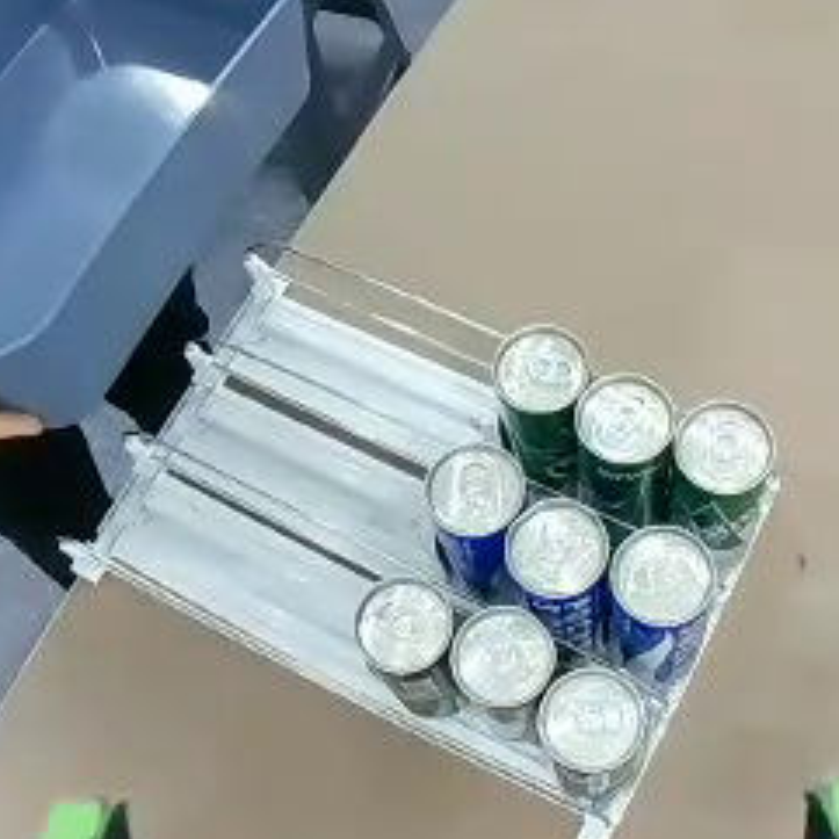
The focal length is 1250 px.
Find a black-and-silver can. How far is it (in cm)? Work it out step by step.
Pixel: (409, 614)
Edge pixels: (364, 651), (451, 647)
Size in pixels = sqrt((451 - 364)^2 + (651 - 647)^2) = 87 px
Actual size ≈ 4.4 cm
Depth = focal length * actual size / size in pixels = 1250 * 4.4 / 87 = 63.2 cm
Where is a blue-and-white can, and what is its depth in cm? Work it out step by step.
Pixel: (663, 569)
Edge pixels: (614, 612), (711, 612)
Size in pixels = 711 - 614 = 97 px
Actual size ≈ 4.7 cm
Depth = focal length * actual size / size in pixels = 1250 * 4.7 / 97 = 60.6 cm
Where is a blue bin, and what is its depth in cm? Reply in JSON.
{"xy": [43, 144], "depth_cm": 67.6}
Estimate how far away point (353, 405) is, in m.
0.81
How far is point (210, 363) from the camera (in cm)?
83.2
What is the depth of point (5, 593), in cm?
176.2
